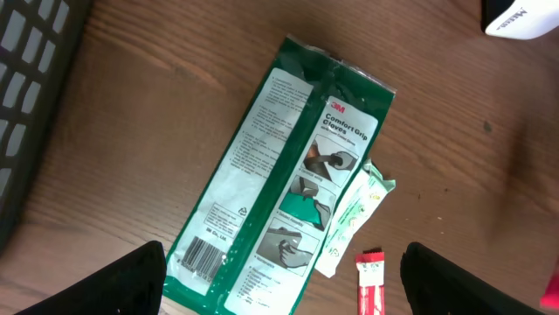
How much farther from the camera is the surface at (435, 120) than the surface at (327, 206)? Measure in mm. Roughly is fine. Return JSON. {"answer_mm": 72}
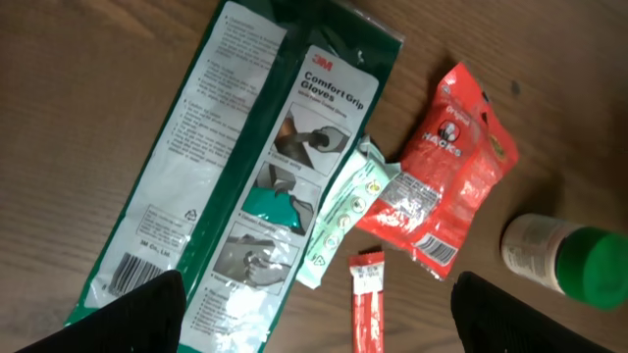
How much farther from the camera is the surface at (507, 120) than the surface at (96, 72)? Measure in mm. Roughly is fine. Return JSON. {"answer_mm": 106}
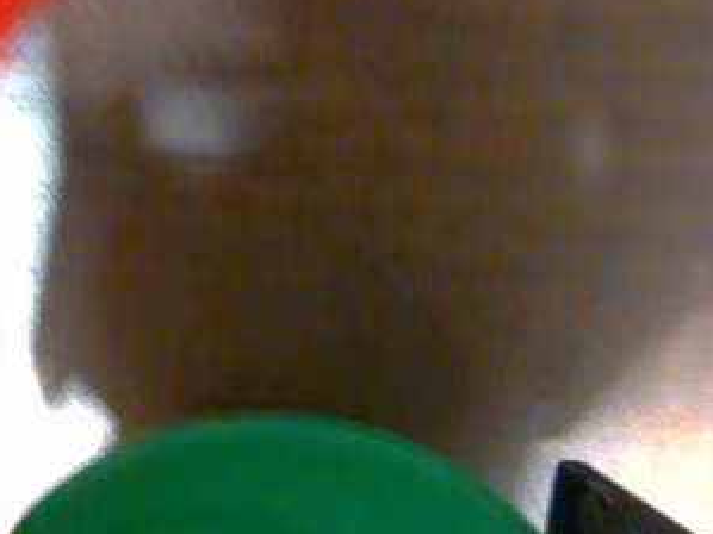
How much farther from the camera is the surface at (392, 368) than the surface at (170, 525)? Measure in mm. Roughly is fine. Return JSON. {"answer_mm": 27}
